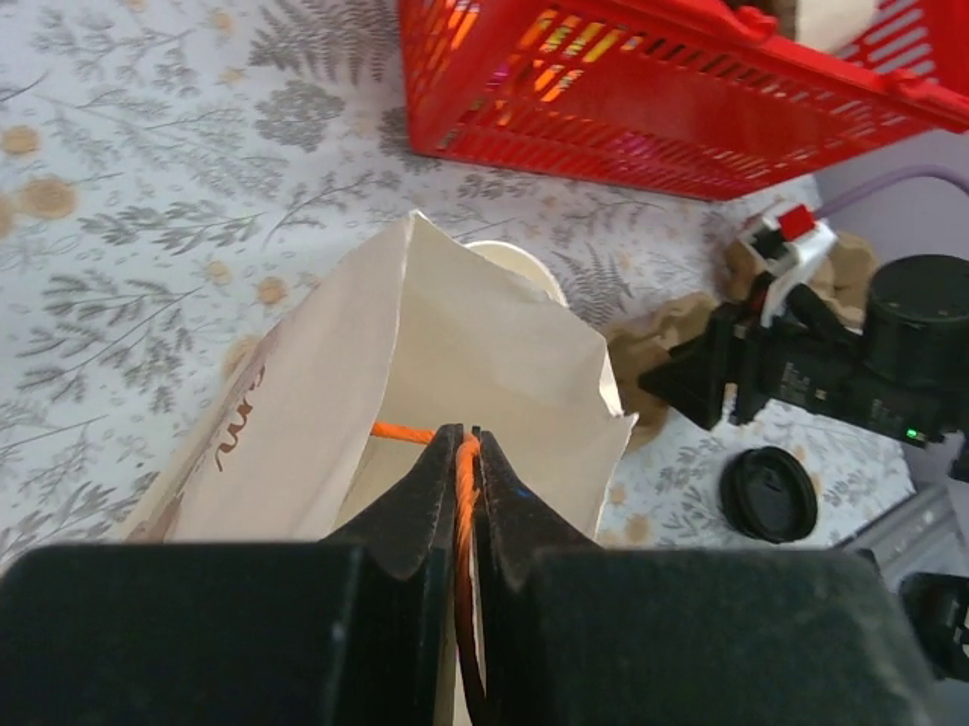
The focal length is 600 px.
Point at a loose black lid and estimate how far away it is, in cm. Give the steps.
Pixel: (768, 495)
Opposite edges: (719, 495), (815, 495)
Apparent span = 815 - 719 = 96 px
Physical span ≈ 9.9 cm
Distance = focal length · physical span / apparent span = 600 · 9.9 / 96 = 61.9 cm
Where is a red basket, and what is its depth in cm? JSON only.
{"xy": [638, 91], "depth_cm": 40.1}
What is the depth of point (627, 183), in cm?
57.7
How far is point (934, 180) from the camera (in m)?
0.691
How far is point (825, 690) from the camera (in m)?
0.029
